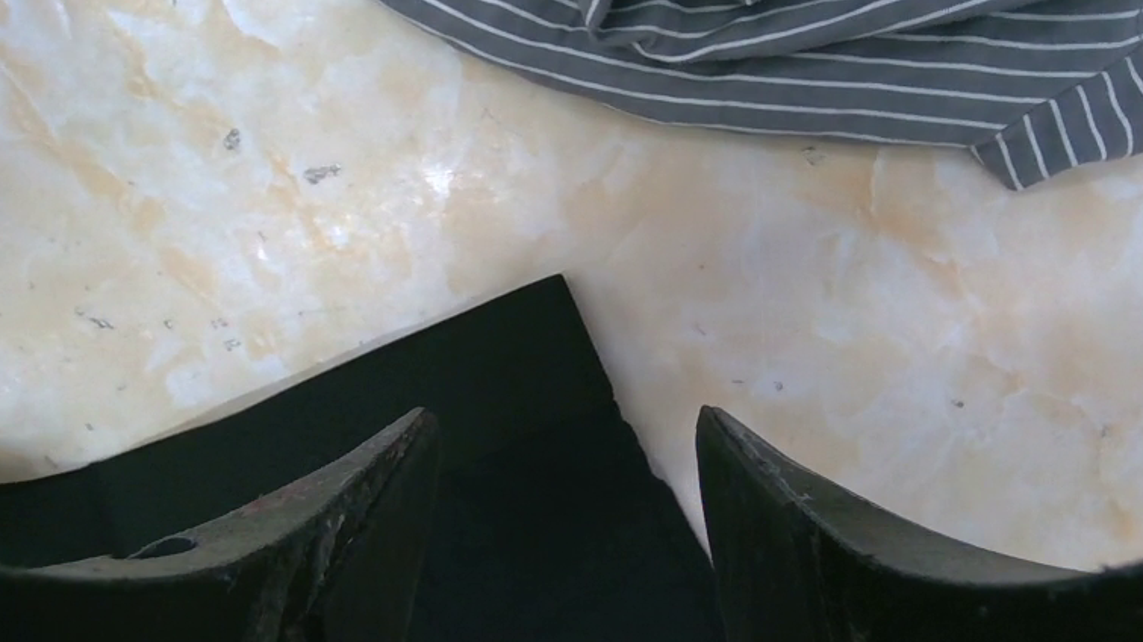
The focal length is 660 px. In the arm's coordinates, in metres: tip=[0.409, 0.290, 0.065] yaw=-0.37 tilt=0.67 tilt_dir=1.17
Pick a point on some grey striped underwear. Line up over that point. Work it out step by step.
Grey striped underwear: pixel (851, 43)
Going straight down, the gripper lands at: (566, 377)
Gap right in the image ≈ 0.068 m
Gap up in the image ≈ 0.088 m
Image right, in the arm's axes = (cos(yaw), sin(yaw)) = (cos(-0.37), sin(-0.37)) = (0.932, -0.362)
Image up, in the arm's axes = (-sin(yaw), cos(yaw)) = (0.362, 0.932)
Move = gap right · image right + gap up · image up = 0.068 · (0.932, -0.362) + 0.088 · (0.362, 0.932) = (0.095, 0.057) m
Goal = tip + move = (0.409, 0.290) + (0.095, 0.057) = (0.504, 0.347) m
Distance to move = √(0.095² + 0.057²) = 0.111 m
Lined up before the move (within 0.02 m)? 0.111 ≥ 0.02, so no
